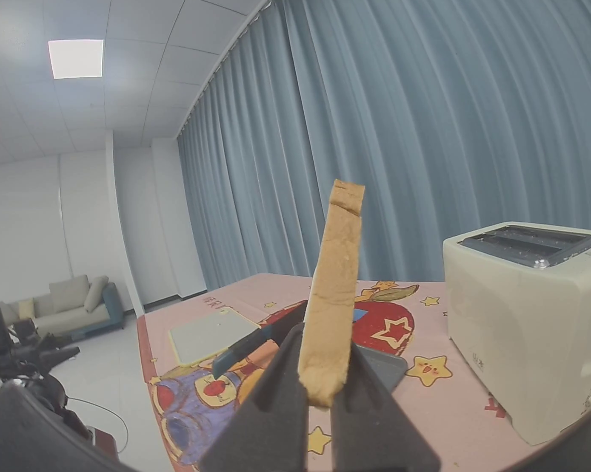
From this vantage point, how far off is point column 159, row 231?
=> 349.2 cm from the camera.
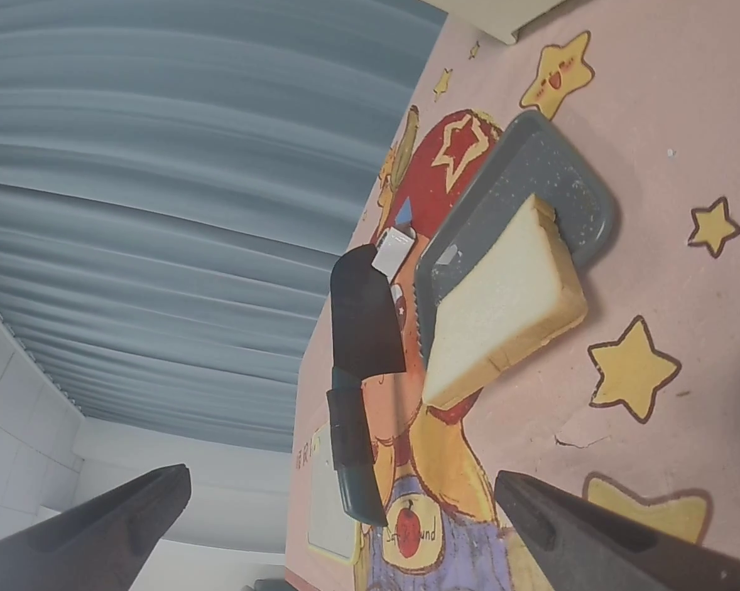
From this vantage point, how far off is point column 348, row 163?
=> 104.7 cm from the camera.
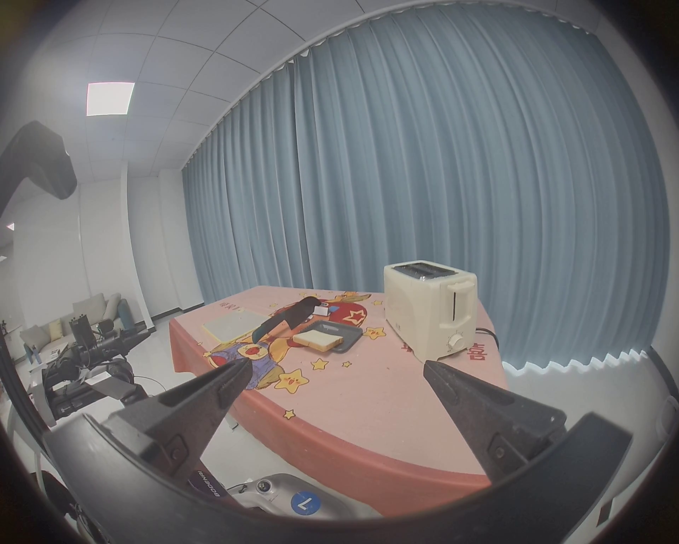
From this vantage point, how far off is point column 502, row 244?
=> 84.5 cm from the camera.
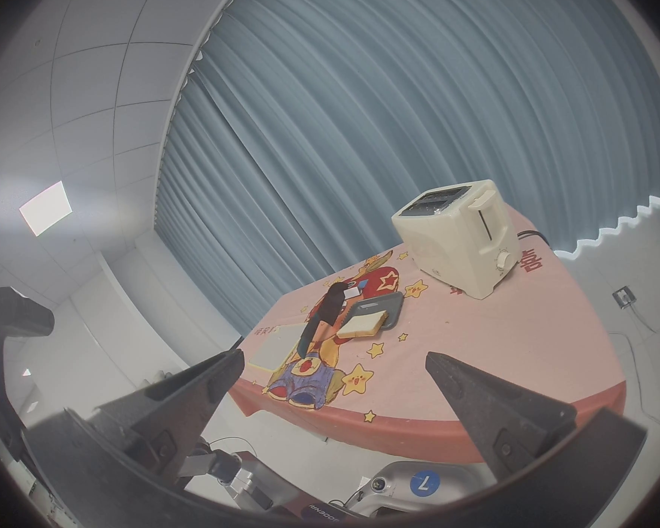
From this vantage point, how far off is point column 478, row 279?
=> 26.4 cm from the camera.
